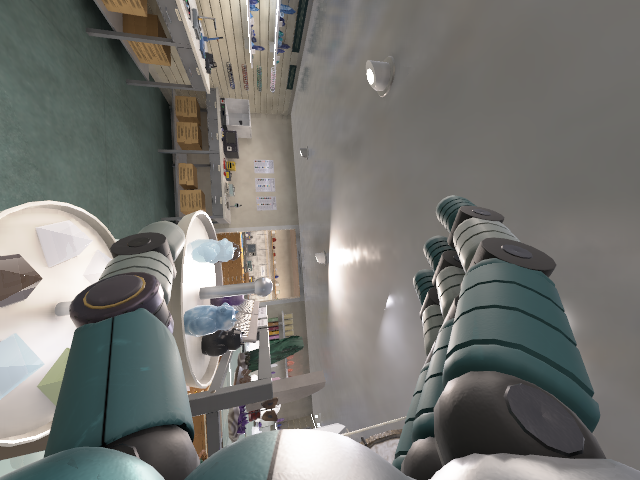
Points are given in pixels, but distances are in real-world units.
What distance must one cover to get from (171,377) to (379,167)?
1.452 meters

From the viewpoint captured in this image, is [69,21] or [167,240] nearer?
[167,240]

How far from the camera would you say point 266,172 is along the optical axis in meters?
4.357

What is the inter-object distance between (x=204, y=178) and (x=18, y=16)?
8.725 ft

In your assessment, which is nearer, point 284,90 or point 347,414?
point 347,414

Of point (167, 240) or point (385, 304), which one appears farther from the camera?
point (385, 304)

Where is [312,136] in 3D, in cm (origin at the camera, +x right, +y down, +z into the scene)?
(-9.6, -132.0, 295.6)

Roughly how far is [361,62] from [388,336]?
1770 millimetres

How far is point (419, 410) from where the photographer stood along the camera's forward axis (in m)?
0.089

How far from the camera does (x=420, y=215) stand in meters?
1.063

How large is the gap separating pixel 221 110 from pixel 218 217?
1.761m

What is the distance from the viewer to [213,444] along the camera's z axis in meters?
0.484

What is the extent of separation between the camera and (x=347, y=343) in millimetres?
2159

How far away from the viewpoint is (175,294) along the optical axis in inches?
8.09

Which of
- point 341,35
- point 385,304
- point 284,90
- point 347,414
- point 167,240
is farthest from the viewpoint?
point 284,90

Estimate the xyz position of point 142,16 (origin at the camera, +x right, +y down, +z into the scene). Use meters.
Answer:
(-1.753, -2.208, 2.289)

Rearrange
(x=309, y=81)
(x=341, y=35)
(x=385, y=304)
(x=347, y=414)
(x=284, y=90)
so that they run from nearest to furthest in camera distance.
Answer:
(x=385, y=304), (x=341, y=35), (x=347, y=414), (x=309, y=81), (x=284, y=90)

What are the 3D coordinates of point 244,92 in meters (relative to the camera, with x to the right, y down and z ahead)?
(-1.241, -2.425, 3.810)

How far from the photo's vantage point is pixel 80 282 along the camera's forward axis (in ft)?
0.992

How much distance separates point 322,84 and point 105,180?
2310 mm

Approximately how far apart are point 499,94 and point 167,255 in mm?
941

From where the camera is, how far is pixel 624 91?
1.502ft

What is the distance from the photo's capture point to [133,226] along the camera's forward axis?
2611 mm
